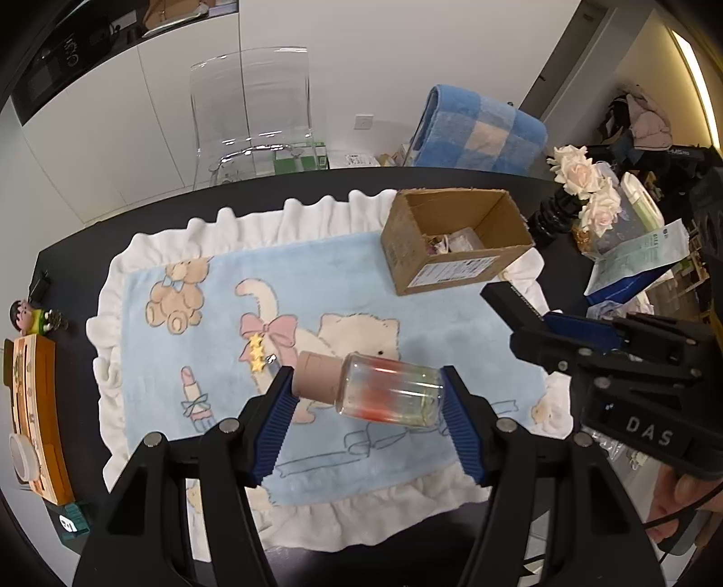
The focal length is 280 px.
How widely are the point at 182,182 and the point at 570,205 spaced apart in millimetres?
1535

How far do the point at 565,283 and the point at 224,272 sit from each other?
64.1cm

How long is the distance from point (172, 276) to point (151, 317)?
0.070 metres

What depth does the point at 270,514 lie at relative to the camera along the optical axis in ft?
0.832

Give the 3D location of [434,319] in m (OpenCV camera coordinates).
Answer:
(0.095, 0.029, 0.393)

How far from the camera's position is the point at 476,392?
0.362 meters

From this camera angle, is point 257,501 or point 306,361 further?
point 257,501

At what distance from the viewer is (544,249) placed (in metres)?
0.505

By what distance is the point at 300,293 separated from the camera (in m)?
0.374

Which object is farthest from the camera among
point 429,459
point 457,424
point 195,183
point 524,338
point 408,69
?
point 408,69

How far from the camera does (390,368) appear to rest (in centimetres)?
9.9

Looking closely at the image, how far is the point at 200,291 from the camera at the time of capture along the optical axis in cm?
34.5

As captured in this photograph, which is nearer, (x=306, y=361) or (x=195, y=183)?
(x=306, y=361)

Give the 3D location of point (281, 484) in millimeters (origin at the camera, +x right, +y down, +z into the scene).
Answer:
(-107, 230, 275)

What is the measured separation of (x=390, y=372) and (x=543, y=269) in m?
0.525

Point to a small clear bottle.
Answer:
(388,395)

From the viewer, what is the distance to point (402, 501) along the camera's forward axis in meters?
0.283

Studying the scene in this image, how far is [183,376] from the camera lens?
0.298 metres
